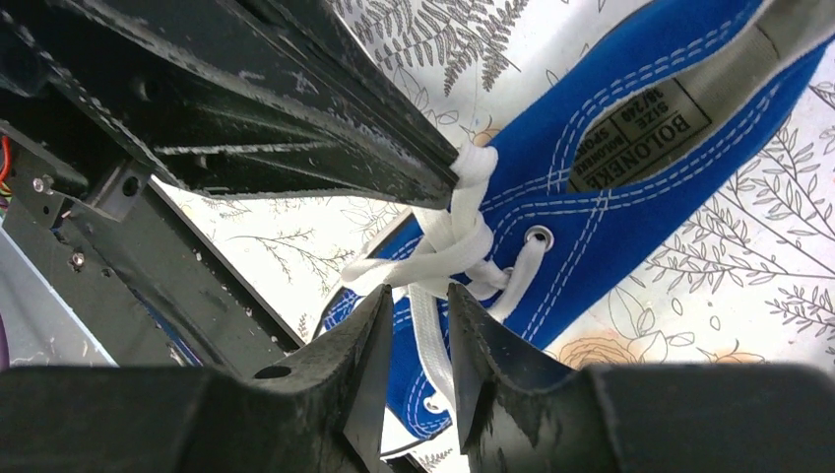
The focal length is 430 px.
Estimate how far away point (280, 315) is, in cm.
25.5
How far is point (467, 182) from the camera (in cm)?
12.3
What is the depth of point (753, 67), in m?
0.106
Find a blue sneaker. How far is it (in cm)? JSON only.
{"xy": [607, 163], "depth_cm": 16.5}
